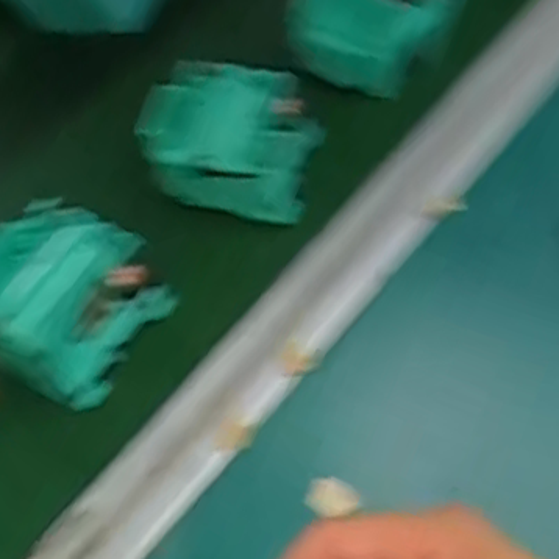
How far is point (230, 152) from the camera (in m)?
0.486
